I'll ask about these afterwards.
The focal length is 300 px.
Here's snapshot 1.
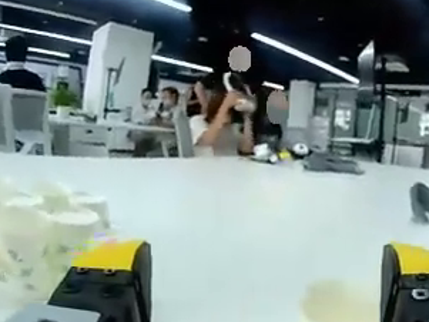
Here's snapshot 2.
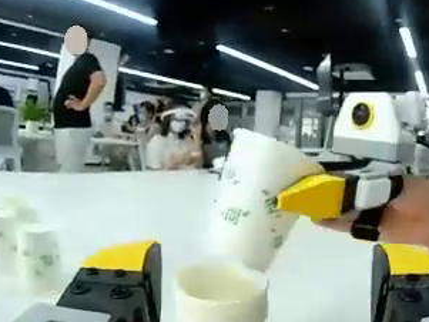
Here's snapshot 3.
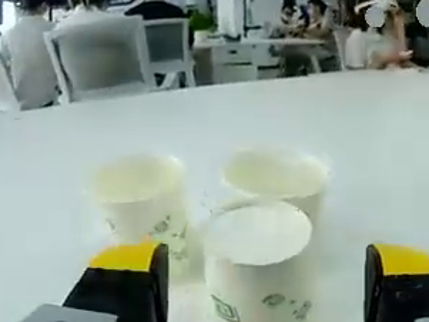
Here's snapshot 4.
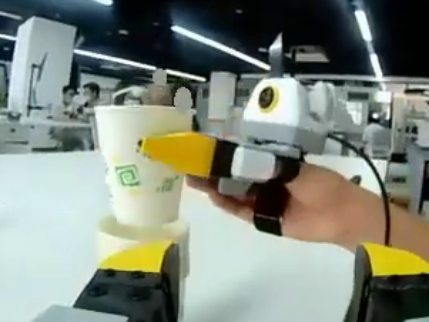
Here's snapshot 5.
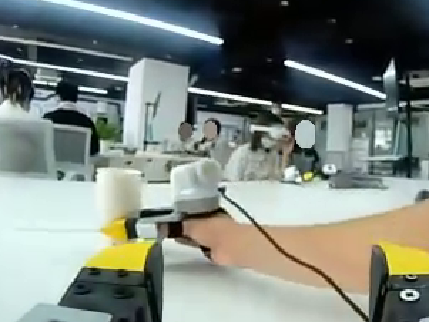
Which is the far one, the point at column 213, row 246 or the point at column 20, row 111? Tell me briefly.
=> The point at column 20, row 111, I'd say.
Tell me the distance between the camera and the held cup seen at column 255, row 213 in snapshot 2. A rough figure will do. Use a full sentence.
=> The held cup seen at column 255, row 213 in snapshot 2 sits about 19cm away.
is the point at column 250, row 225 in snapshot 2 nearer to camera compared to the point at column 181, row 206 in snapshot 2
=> Yes
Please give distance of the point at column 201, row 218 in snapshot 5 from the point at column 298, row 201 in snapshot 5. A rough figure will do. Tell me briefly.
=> About 67cm apart.
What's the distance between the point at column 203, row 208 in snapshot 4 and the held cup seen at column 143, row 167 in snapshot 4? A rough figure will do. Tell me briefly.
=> Just about 47cm.
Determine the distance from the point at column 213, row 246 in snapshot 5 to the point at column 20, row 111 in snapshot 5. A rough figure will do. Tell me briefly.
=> Straight line: 142cm.
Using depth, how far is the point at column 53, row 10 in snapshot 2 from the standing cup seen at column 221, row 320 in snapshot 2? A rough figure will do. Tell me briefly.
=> About 539cm.
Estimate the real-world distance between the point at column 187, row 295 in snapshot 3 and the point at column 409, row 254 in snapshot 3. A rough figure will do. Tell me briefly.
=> Approximately 16cm.
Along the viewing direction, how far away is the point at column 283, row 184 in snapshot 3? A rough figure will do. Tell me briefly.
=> Close to 18cm.
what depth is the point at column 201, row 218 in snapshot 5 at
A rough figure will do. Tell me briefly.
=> About 43cm from the camera.
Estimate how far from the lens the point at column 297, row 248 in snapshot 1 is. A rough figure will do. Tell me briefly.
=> Its depth is about 47cm.
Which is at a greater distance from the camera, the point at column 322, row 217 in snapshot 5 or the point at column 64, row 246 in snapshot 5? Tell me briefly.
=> The point at column 322, row 217 in snapshot 5, by depth.
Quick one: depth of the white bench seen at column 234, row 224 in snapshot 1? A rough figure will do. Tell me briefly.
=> Roughly 57cm from the viewpoint.
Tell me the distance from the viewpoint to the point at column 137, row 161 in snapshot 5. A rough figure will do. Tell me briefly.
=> Maybe 292cm.
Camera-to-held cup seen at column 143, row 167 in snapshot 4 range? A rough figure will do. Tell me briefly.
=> Its depth is about 21cm.
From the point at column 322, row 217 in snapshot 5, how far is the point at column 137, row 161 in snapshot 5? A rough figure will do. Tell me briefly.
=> Roughly 239cm in a straight line.
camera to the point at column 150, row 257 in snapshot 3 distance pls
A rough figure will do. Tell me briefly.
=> About 11cm.
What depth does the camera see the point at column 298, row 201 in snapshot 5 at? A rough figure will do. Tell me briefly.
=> I'd say 102cm.
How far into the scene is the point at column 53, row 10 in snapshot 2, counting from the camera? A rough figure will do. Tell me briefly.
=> Somewhere near 409cm.
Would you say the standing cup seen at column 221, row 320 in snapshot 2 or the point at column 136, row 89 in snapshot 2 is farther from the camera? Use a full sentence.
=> I'd go with the point at column 136, row 89 in snapshot 2.
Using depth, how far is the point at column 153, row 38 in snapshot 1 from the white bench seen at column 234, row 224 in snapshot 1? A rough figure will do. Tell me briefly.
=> It comes to 539cm.
